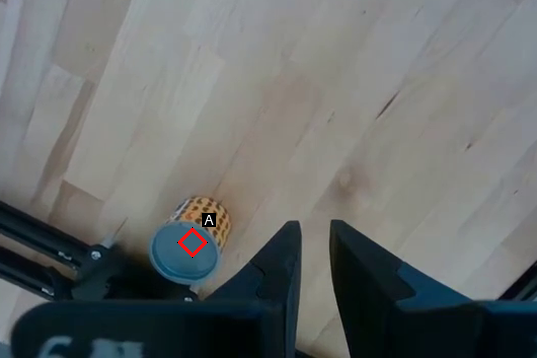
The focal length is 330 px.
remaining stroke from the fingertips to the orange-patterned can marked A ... 0.159 m.
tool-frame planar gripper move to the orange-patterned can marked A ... 0.091 m to the left, 0.098 m down.
